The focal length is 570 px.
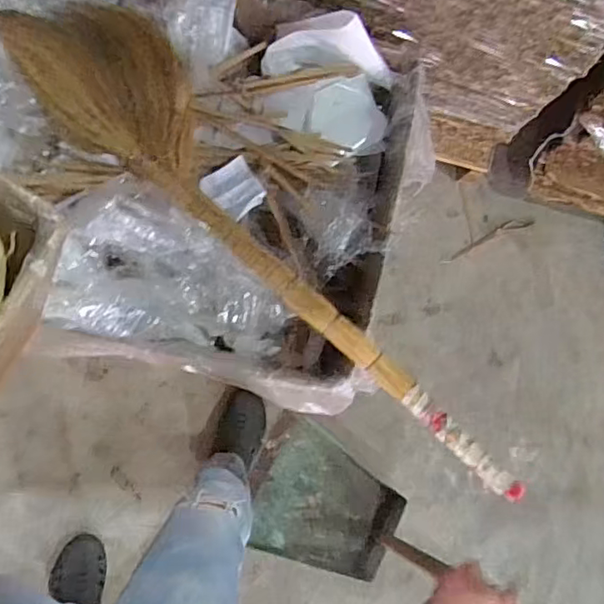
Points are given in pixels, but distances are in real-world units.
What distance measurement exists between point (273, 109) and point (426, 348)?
719 millimetres

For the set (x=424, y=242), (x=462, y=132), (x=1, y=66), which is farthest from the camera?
(x=424, y=242)

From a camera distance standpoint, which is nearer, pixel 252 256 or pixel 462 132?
pixel 252 256

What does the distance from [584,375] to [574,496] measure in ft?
0.981

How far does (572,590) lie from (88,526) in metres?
1.122

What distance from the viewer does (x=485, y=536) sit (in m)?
1.314

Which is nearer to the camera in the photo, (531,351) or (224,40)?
(224,40)

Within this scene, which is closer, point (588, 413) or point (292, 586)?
point (292, 586)

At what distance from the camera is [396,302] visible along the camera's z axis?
1.344 metres

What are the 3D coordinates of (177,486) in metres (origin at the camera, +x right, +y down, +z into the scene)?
(-0.271, 0.402, 1.238)

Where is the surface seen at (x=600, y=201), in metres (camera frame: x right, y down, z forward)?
(0.681, -0.230, 1.274)

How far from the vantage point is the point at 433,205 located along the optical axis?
1382mm

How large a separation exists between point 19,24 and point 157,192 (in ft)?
0.915

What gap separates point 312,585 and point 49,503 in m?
0.594

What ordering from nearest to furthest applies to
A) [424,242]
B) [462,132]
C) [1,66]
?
[1,66]
[462,132]
[424,242]

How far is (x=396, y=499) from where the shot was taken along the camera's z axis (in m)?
1.241

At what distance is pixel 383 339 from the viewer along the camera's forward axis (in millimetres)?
1342

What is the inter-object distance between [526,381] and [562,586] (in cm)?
48.9

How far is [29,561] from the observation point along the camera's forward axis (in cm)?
120.2

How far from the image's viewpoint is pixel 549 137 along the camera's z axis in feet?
3.858

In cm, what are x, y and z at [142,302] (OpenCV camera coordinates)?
(-21.7, 0.1, 78.2)

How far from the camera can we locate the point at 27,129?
813 millimetres

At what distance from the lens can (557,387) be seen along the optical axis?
1.410 metres
